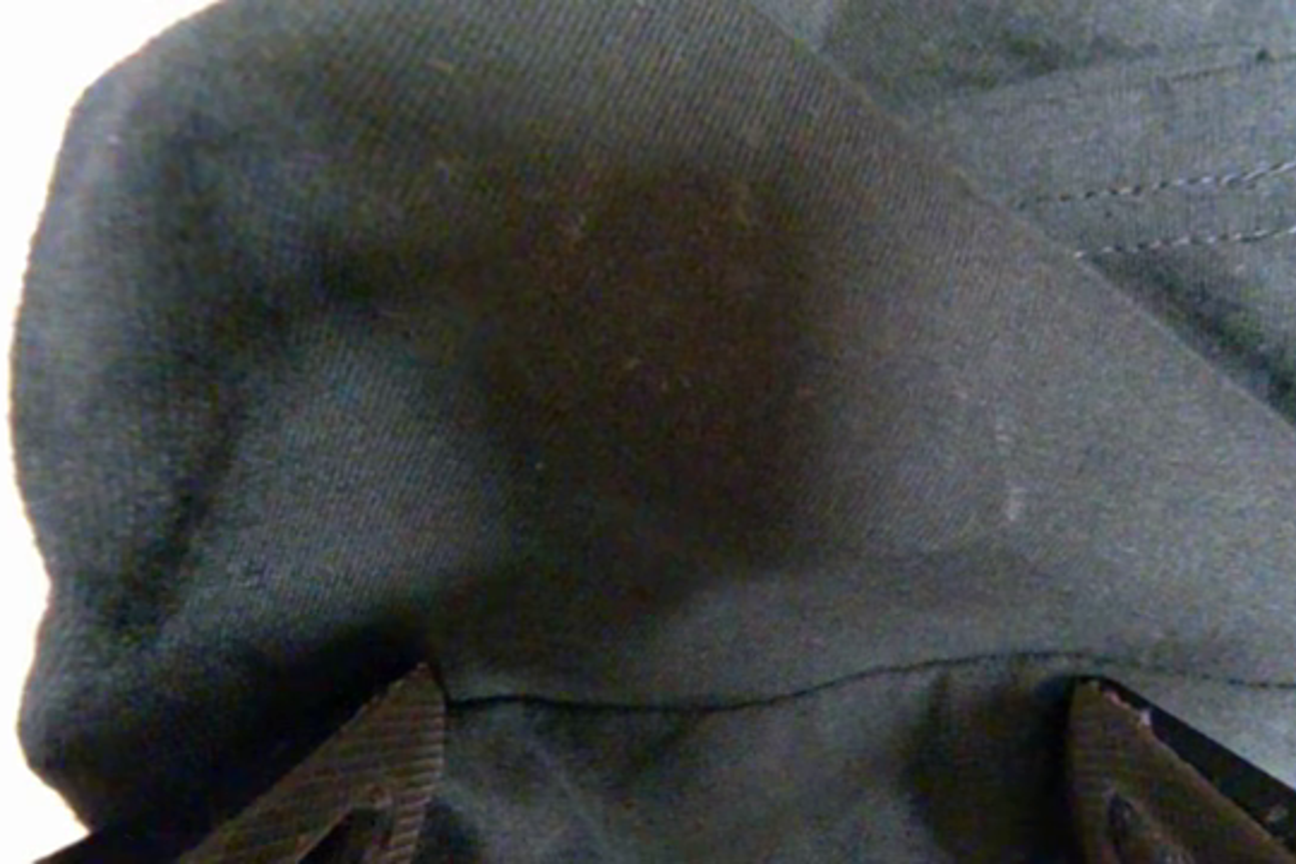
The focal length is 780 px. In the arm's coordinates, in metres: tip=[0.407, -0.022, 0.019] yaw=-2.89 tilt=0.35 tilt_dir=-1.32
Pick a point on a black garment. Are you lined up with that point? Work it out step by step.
Black garment: pixel (781, 373)
Spot straight below the gripper: (751, 698)
Error right in the picture ≈ 0.003 m
Error up in the picture ≈ 0.041 m
Picture right, in the arm's axes = (cos(yaw), sin(yaw)) = (cos(-2.89), sin(-2.89)) = (-0.969, -0.249)
Picture up, in the arm's axes = (-sin(yaw), cos(yaw)) = (0.249, -0.969)
Move = error right × picture right + error up × picture up = 0.003 × (-0.969, -0.249) + 0.041 × (0.249, -0.969) = (0.007, -0.040) m
Target = tip + move = (0.407, -0.022) + (0.007, -0.040) = (0.414, -0.062) m
Length of the move = √(0.007² + (-0.040)²) = 0.041 m
Lined up (within 0.02 m)? 0.041 ≥ 0.02, so no
